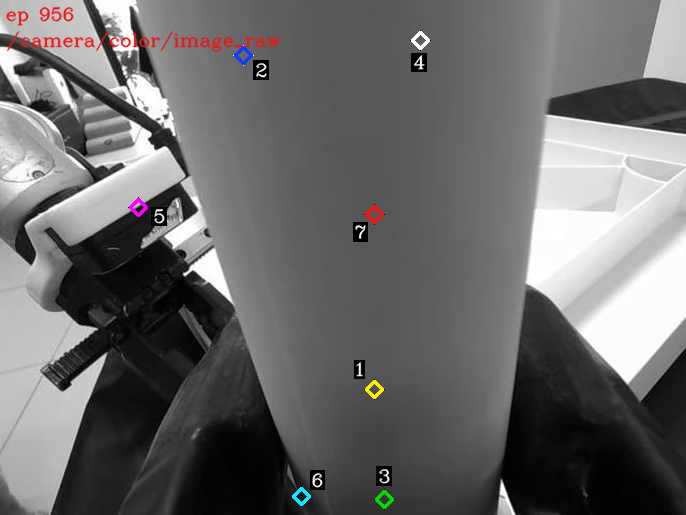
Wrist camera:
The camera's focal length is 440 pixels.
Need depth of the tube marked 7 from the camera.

50mm

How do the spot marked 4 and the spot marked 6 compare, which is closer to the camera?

The spot marked 4

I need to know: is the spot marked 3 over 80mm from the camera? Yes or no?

No

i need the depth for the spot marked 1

53mm

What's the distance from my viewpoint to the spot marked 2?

43mm

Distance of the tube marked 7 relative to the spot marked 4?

19mm

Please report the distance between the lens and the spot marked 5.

159mm

